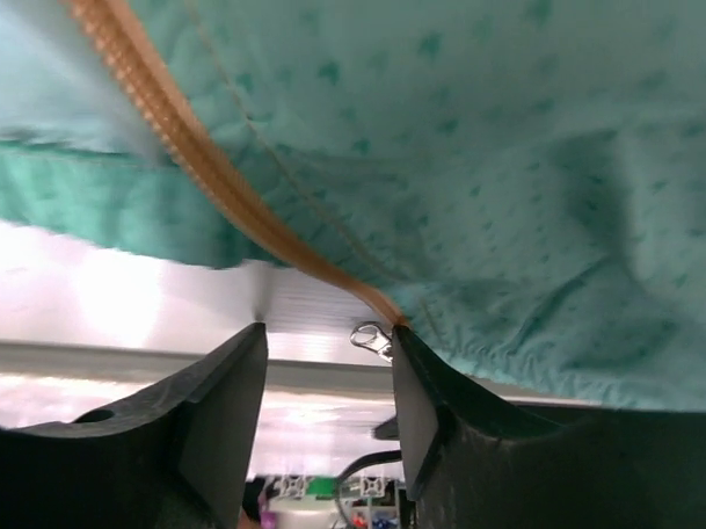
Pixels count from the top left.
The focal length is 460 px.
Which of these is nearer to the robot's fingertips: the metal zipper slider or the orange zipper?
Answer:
the metal zipper slider
